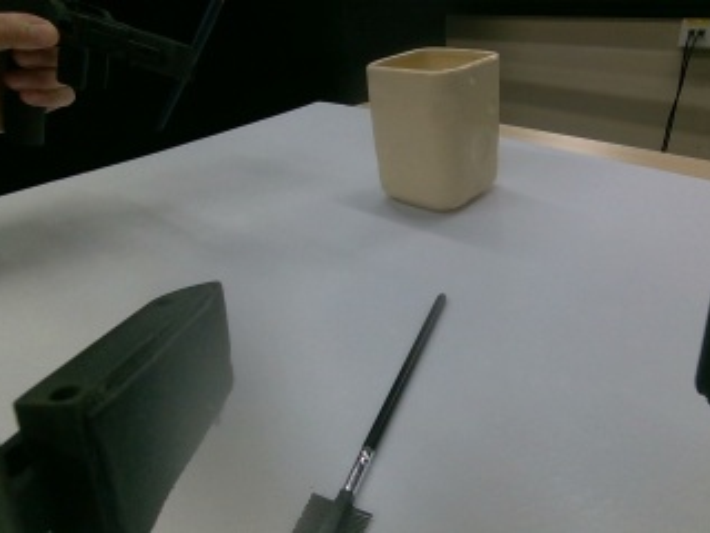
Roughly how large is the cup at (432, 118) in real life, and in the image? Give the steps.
Actual span ~ 13.9 cm
Opposite edges: (432, 47), (432, 209)
Span in pixels = 209 - 47 = 162 px
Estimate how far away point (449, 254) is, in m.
0.337
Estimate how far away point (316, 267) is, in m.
0.334
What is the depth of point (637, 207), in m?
0.372
